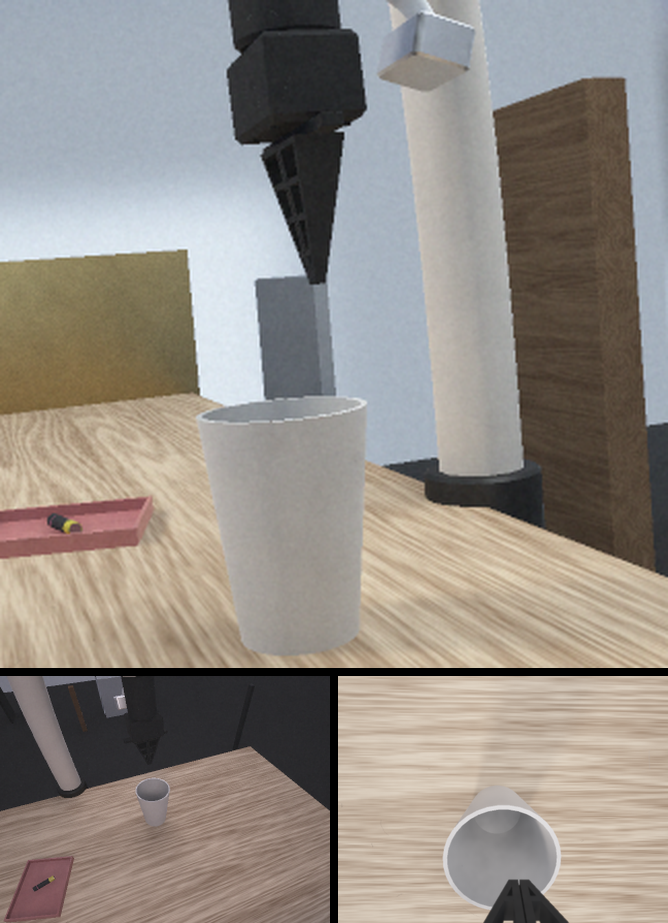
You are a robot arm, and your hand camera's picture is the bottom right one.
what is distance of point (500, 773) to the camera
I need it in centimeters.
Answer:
27.9 centimeters
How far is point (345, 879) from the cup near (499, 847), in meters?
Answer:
0.196 meters
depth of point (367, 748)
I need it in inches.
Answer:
10.4 inches
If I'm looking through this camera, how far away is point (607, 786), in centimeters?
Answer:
29.0 centimeters
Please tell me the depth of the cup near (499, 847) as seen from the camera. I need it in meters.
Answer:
0.267 meters
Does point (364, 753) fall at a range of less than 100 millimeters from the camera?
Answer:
no
